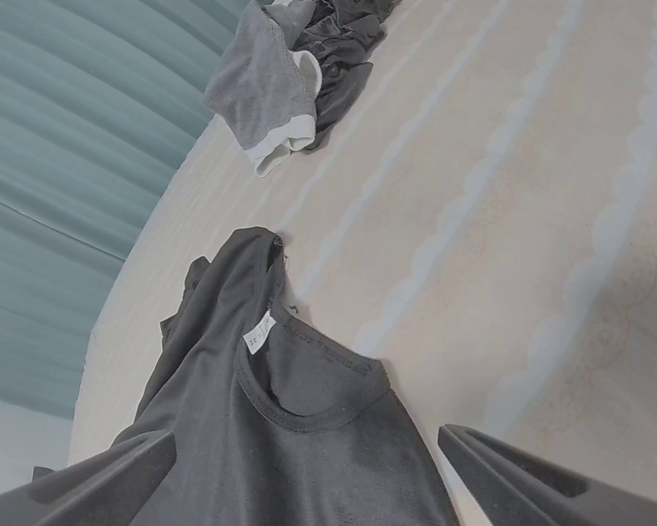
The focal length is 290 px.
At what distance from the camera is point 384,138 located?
0.232 metres

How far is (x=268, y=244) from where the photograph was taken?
0.785ft

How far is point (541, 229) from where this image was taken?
0.402 feet

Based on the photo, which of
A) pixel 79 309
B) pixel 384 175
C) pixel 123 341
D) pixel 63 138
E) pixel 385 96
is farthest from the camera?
pixel 79 309

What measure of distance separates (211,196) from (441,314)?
0.474 meters

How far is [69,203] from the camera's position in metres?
1.132

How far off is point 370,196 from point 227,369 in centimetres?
18.2

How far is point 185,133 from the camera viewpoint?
1.297 m

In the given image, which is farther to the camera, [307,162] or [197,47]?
[197,47]

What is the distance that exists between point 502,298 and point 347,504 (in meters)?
0.125

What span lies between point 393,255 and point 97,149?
1588mm

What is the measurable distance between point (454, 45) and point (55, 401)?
2870 millimetres

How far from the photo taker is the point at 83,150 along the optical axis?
3.517 ft

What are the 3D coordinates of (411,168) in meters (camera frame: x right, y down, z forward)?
(0.059, -0.066, 0.197)

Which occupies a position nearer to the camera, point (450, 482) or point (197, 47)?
point (450, 482)

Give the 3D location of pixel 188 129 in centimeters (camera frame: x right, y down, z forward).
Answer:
(-69.2, -68.8, 129.9)

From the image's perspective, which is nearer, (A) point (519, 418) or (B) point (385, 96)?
(A) point (519, 418)

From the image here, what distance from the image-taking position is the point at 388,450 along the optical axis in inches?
4.71

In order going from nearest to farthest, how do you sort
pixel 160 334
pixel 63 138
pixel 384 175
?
1. pixel 384 175
2. pixel 160 334
3. pixel 63 138

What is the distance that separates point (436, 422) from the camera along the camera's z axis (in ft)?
0.379

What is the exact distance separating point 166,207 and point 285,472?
0.908m

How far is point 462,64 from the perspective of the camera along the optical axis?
0.209m

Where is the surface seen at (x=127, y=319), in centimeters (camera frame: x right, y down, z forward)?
(-49.9, 13.3, 60.4)
